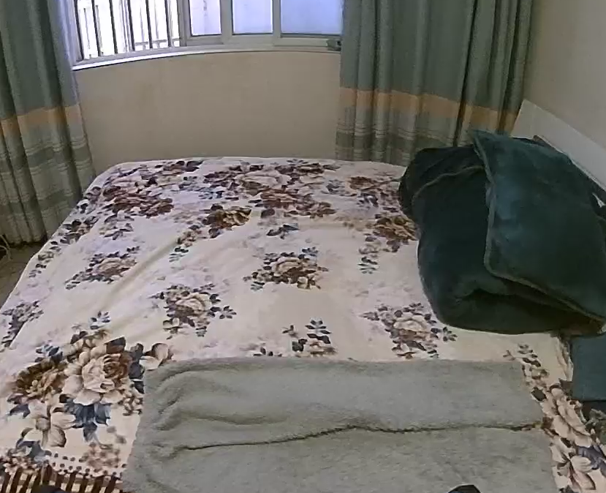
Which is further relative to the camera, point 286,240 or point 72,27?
point 72,27

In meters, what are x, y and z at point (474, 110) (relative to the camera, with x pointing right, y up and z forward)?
(0.817, 0.686, 1.992)

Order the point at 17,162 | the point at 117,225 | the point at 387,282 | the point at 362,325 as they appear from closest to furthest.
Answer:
the point at 362,325 → the point at 387,282 → the point at 117,225 → the point at 17,162

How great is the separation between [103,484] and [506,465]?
801 millimetres

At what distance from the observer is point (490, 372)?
3.302 ft

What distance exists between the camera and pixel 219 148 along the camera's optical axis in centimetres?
219.8

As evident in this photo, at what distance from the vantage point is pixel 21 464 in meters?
0.69

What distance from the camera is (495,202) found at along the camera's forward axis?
1.16 m

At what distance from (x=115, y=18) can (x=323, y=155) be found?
1333 mm

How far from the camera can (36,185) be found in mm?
2068

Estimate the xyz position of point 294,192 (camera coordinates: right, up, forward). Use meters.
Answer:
(-0.028, 0.208, 1.698)

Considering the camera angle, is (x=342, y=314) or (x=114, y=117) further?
(x=114, y=117)

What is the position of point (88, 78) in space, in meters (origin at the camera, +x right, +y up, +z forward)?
(-1.020, 0.900, 1.960)

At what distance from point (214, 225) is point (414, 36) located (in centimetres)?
125.5

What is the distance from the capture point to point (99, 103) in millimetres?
2032

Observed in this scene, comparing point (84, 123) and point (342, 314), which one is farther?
point (84, 123)

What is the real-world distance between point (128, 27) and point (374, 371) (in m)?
2.11

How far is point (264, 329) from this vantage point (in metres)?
1.08

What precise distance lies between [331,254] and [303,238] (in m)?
0.12

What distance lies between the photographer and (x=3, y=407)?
31.81 inches

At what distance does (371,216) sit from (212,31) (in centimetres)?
130.3

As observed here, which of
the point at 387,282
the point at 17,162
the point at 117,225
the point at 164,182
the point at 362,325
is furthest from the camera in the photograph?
the point at 17,162

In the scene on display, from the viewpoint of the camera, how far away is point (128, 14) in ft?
6.66
